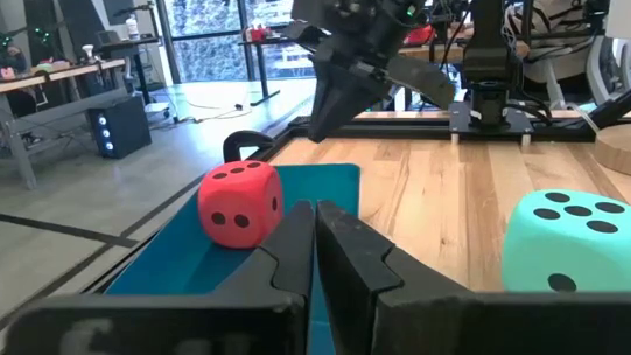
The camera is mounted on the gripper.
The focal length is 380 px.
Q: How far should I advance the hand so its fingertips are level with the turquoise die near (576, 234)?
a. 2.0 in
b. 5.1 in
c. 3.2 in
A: b
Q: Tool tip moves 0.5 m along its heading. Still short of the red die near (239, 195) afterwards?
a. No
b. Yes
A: a
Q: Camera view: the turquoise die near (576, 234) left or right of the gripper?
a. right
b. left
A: a
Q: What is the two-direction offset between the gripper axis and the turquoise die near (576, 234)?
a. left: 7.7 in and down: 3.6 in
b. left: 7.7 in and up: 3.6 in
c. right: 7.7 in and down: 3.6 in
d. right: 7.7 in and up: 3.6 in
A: c
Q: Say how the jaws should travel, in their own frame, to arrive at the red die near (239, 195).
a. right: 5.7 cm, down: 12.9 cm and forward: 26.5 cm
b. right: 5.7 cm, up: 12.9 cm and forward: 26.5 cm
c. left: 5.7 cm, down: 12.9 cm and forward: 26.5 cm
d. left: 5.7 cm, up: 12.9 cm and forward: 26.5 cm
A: c
